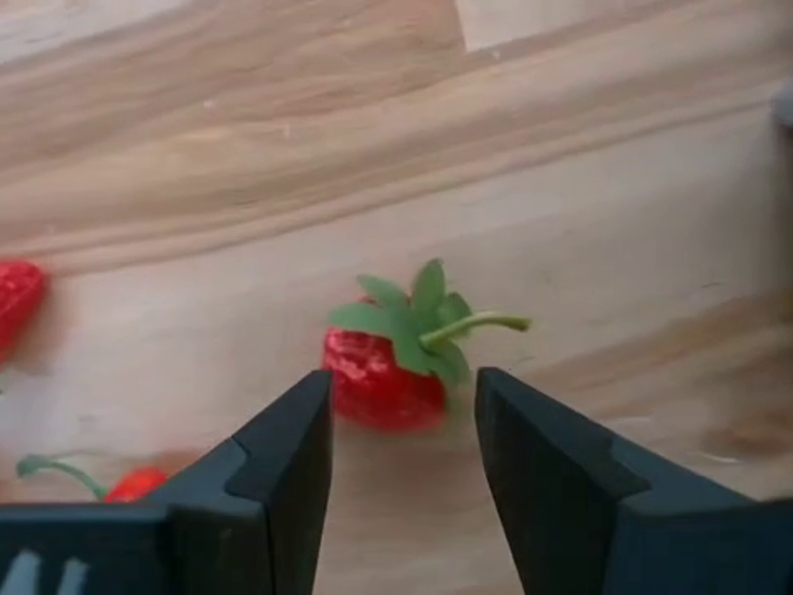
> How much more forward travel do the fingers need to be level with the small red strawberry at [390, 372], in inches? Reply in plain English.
Looking down the gripper's axis, the fingertips are behind the small red strawberry at [390, 372] by 0.6 in.
